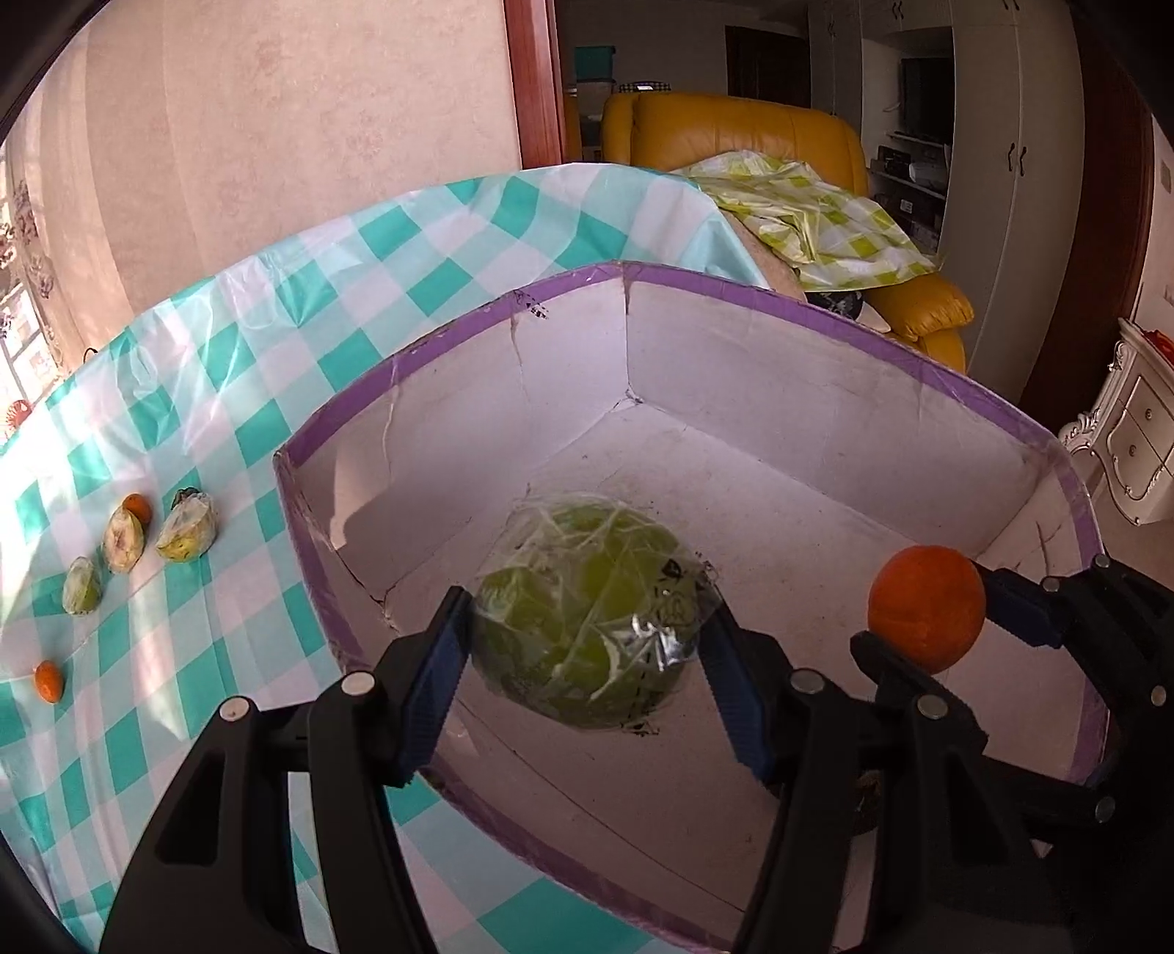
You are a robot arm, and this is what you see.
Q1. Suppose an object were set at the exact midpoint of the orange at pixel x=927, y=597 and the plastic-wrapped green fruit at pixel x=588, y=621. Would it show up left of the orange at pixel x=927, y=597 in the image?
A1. yes

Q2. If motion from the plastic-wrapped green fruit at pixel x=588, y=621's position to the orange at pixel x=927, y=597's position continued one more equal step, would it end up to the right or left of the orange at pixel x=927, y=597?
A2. right

